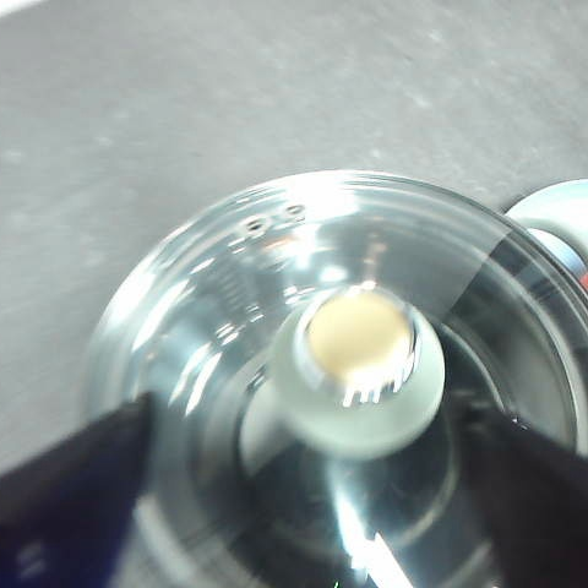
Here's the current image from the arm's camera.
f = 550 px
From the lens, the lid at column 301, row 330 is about 8.1 inches away.
